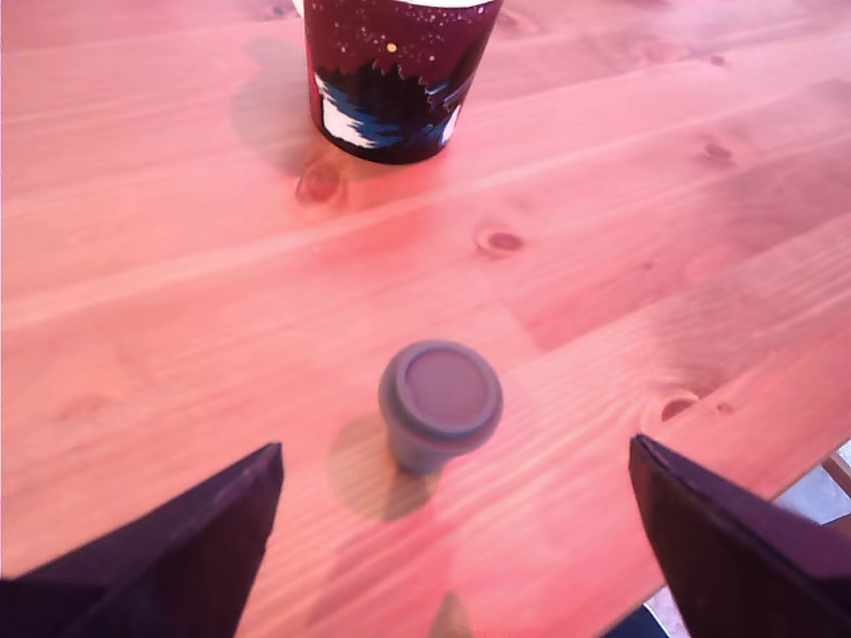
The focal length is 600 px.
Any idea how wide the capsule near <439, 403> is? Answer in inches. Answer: roughly 1.4 inches
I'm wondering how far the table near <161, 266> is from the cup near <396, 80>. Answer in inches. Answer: roughly 4.5 inches
